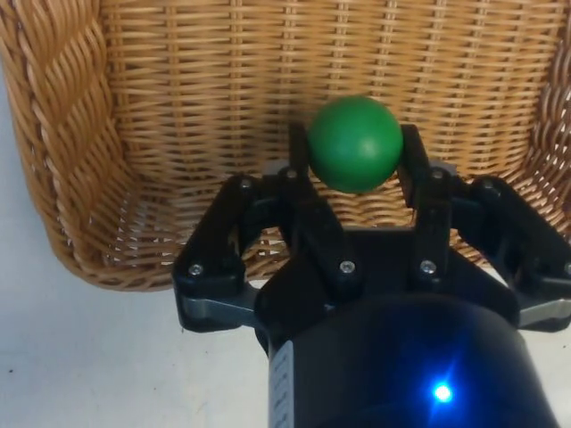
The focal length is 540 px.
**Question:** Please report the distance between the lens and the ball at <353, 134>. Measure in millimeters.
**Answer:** Approximately 197 mm.

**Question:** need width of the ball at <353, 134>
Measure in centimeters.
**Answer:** I'd put it at 3.5 cm.

